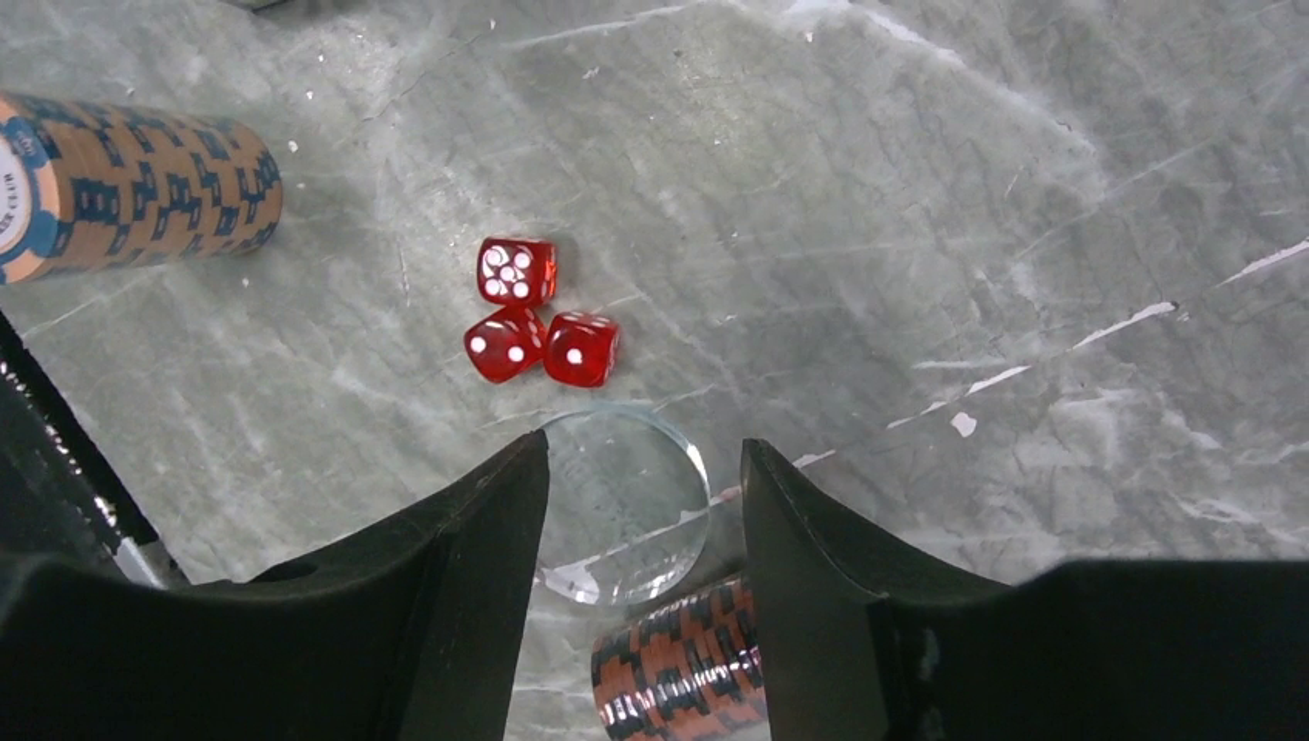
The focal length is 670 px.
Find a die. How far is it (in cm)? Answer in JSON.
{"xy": [584, 332], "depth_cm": 18.0}
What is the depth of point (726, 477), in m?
0.203
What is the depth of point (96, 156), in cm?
13.9
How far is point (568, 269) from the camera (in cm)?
19.2
